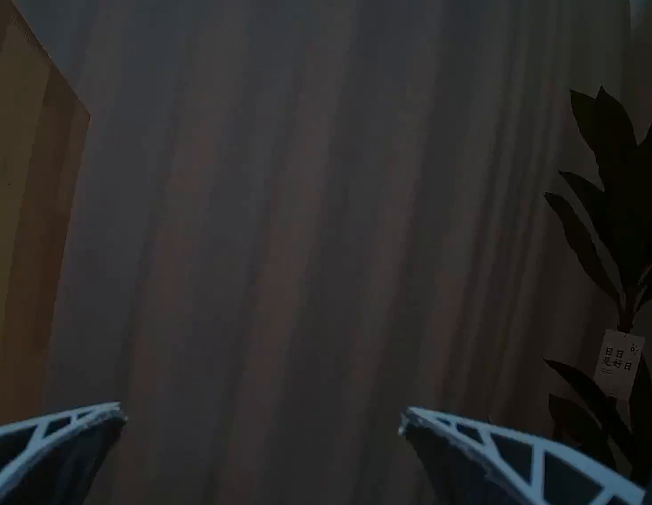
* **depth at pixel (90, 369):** 0.842 metres
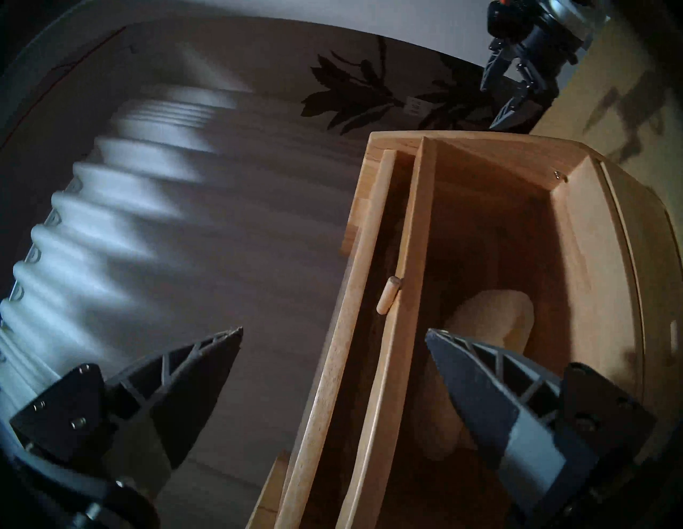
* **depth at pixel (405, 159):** 0.294 metres
